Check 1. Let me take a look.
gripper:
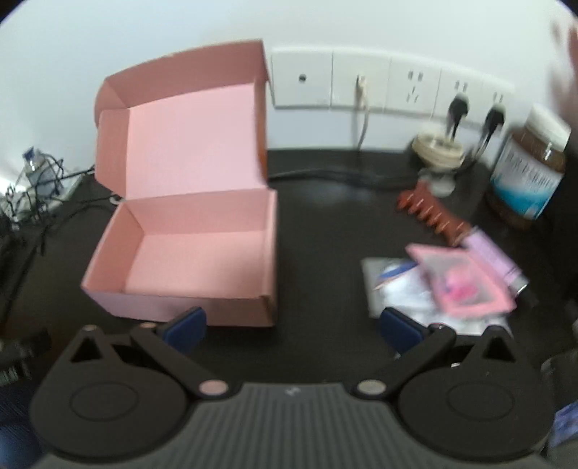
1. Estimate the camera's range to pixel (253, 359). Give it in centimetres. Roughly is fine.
21 centimeters.
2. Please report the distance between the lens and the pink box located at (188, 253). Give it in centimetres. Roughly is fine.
28 centimeters.
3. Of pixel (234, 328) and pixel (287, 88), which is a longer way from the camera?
Pixel (287, 88).
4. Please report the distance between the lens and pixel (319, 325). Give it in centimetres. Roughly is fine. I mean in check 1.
23 centimeters.
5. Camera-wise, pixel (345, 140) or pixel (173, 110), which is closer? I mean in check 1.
Pixel (173, 110).
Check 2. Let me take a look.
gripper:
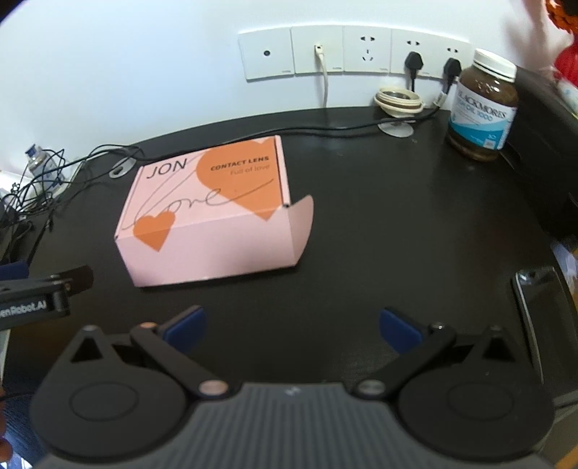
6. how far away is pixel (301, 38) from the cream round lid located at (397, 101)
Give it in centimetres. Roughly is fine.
18 centimeters.
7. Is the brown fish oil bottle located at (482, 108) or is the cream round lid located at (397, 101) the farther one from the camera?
The cream round lid.
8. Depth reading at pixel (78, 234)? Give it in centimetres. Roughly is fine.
30 centimeters.
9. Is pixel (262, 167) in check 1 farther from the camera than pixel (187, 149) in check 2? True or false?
False.
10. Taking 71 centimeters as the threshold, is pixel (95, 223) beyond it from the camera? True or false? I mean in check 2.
False.
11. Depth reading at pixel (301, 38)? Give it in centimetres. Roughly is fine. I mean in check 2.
32 centimeters.
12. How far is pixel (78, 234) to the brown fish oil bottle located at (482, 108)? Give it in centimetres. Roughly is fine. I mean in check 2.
59 centimeters.
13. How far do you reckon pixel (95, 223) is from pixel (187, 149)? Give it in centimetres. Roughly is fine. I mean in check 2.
18 centimeters.
